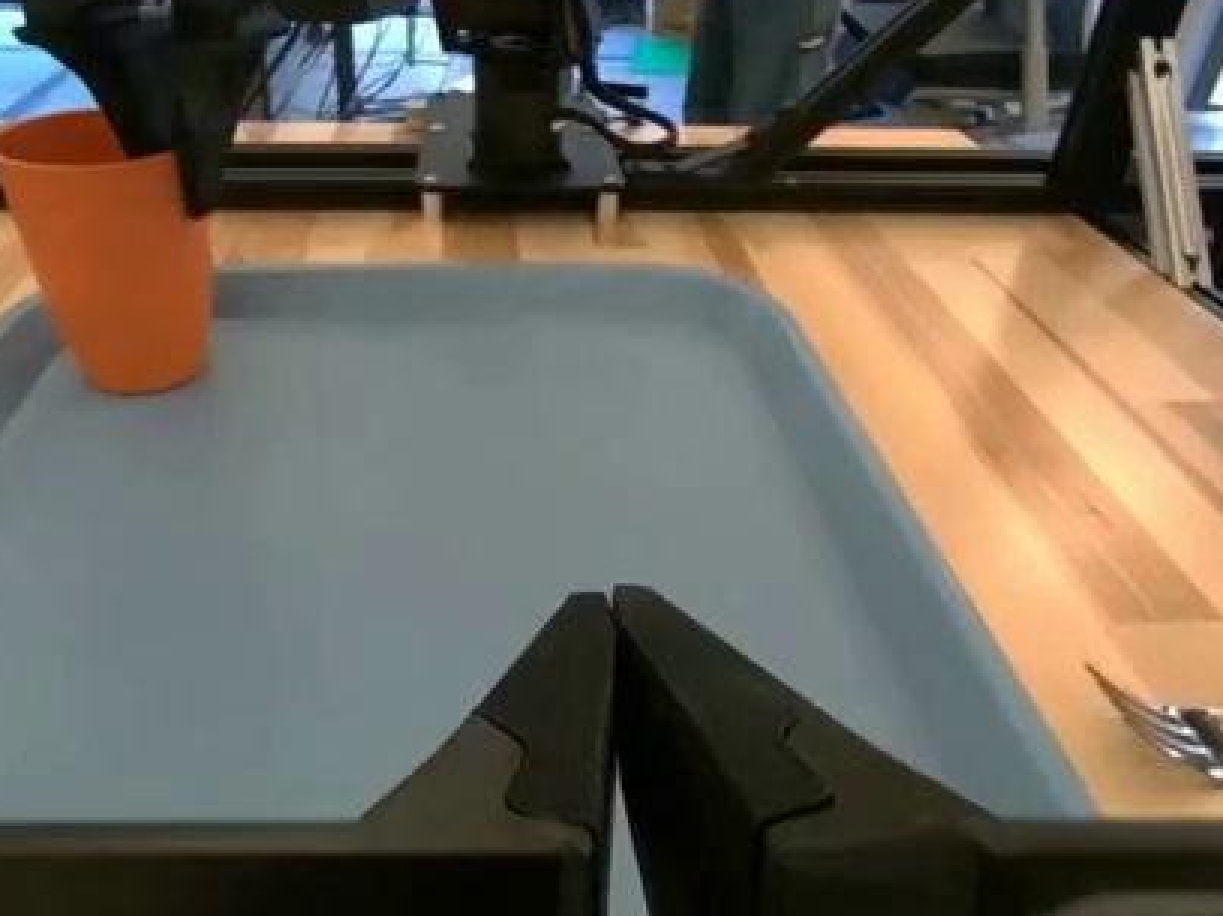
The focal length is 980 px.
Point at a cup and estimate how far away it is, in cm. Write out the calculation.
Pixel: (118, 244)
Edge pixels: (68, 112), (173, 387)
Span in pixels = √((173 - 68)² + (387 - 112)²) = 294 px
Physical span ≈ 11.7 cm
Distance = focal length · physical span / span in pixels = 980 · 11.7 / 294 = 39.0 cm
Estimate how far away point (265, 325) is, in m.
0.47
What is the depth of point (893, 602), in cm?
31.7
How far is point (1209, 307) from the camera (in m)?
0.53
